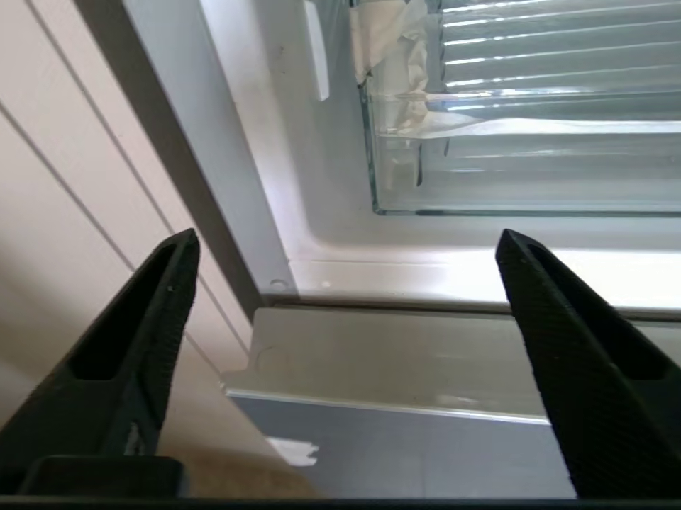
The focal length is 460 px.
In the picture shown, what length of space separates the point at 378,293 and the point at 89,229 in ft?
0.663

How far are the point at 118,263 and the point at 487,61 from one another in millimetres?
282

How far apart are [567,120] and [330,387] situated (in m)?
0.196

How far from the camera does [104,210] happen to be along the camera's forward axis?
0.291m

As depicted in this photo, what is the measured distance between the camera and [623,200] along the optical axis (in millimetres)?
264

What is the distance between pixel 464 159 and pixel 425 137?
0.099ft

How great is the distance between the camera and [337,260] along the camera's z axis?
0.285 m

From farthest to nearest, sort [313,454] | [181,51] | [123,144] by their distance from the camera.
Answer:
[313,454]
[123,144]
[181,51]

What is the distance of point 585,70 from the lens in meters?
0.229

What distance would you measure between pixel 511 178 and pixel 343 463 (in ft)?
0.861

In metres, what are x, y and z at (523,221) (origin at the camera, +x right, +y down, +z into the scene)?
(0.102, -0.019, 0.267)

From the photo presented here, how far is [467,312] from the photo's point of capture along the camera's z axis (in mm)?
302

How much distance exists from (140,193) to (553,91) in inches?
9.26

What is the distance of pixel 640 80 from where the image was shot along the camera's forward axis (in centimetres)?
23.3

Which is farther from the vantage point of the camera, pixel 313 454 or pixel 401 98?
pixel 313 454

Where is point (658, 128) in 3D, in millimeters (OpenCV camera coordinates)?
(166, -66, 253)

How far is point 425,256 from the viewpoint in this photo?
0.275m

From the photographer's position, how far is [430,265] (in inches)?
11.03

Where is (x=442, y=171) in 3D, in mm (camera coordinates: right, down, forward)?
(59, -49, 275)

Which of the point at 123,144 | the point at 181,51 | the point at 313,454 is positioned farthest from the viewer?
the point at 313,454

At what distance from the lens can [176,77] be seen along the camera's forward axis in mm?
183

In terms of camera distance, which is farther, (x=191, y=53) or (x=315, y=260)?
(x=315, y=260)

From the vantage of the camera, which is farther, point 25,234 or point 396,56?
point 25,234
